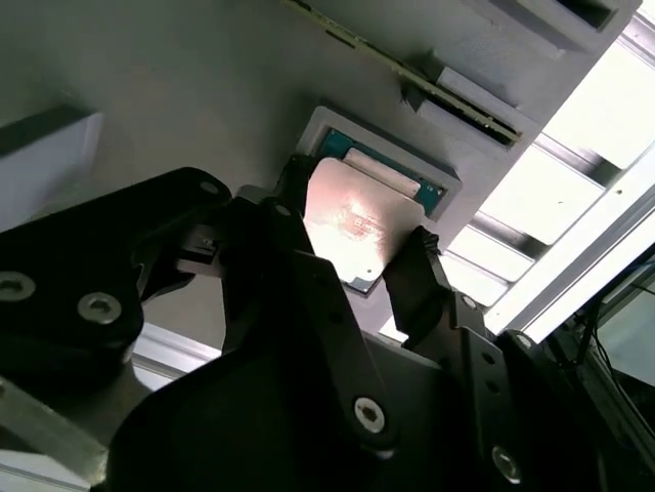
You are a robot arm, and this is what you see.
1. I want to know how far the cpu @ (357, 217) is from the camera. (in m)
0.143 m
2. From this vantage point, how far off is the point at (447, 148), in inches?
5.7 in
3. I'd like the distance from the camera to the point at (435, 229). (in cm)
16.4 cm
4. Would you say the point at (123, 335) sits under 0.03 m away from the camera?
no
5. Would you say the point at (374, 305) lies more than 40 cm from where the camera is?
no
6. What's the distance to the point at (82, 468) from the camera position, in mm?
58 mm
